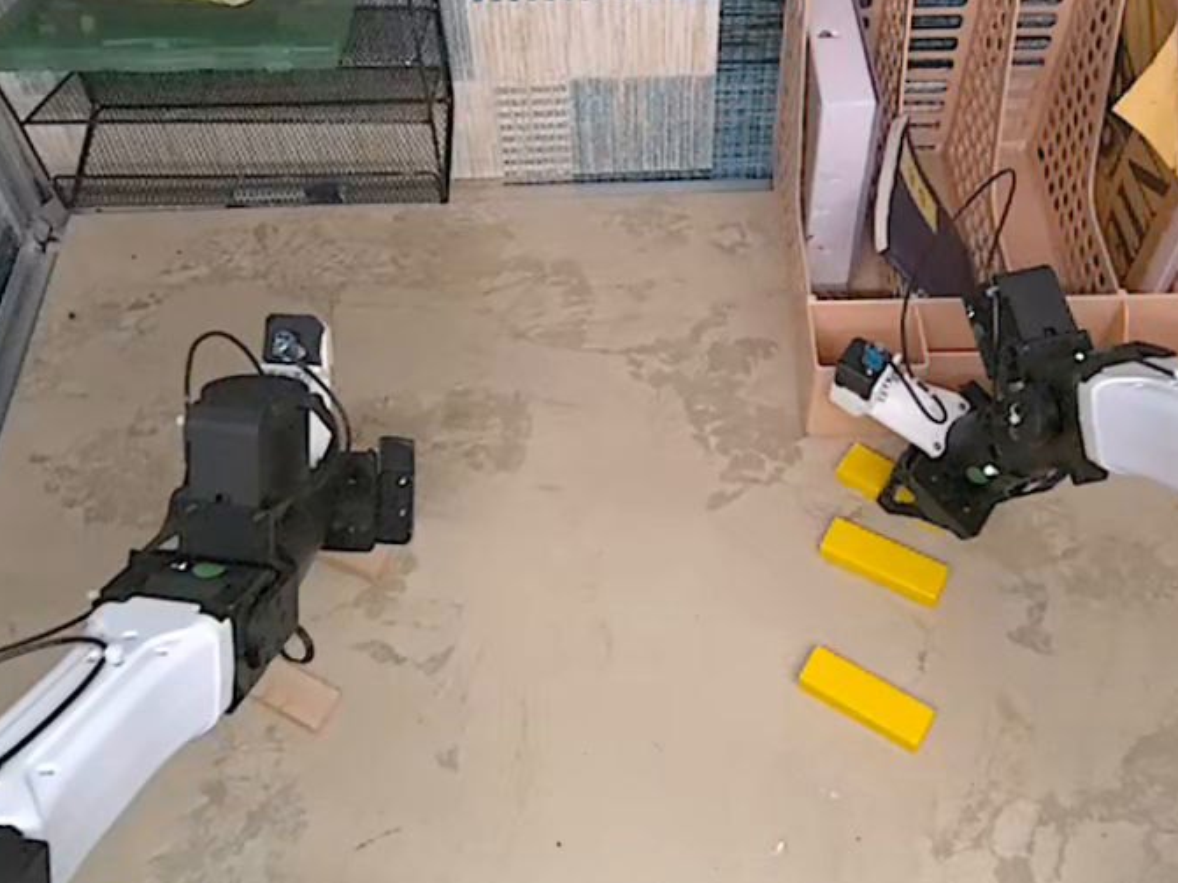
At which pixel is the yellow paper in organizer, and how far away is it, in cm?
(1154, 102), 92.3 cm
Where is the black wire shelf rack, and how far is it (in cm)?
(376, 127), 121.2 cm
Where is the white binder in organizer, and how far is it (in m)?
(843, 86), 1.007 m
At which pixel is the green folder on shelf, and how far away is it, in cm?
(278, 30), 102.0 cm
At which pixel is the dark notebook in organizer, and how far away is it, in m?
(929, 241), 1.099 m
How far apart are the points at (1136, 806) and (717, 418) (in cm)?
40.7
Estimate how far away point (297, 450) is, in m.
0.713
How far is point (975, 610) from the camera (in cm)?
96.8
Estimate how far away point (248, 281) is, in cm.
117.0
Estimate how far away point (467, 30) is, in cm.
114.2
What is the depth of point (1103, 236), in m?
1.075
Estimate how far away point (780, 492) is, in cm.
103.2
